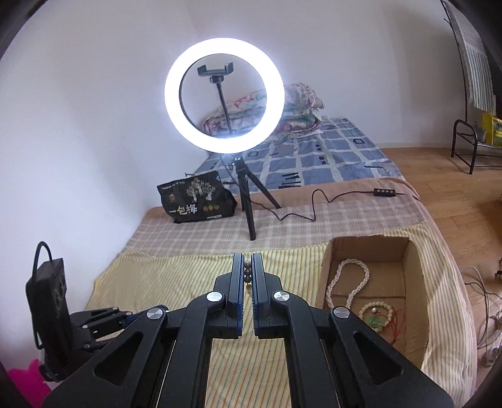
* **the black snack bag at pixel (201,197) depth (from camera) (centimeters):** 56.6
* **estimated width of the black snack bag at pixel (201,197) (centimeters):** 13.9
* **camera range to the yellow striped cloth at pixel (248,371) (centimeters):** 22.1
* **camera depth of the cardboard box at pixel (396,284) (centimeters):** 24.5
